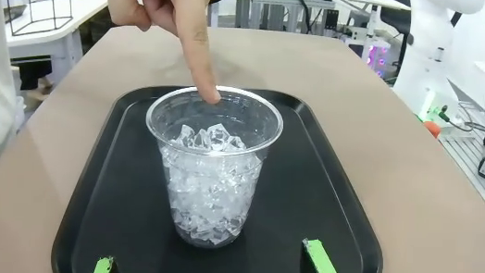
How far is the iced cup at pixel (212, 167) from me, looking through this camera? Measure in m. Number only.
0.208

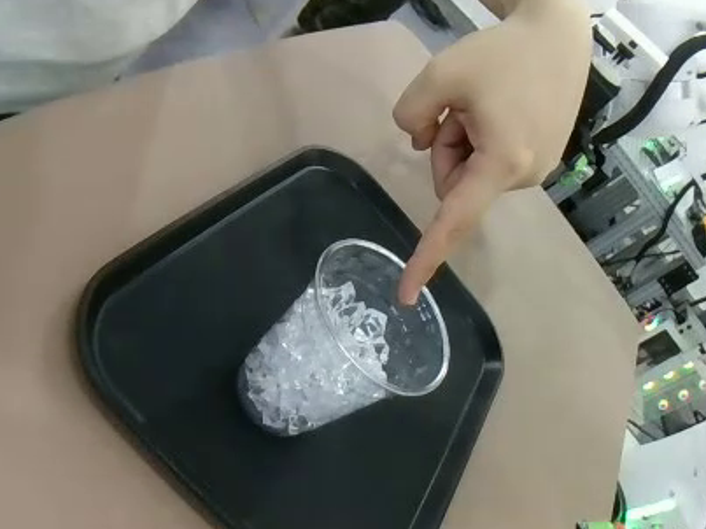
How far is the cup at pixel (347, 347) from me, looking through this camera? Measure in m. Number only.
0.308

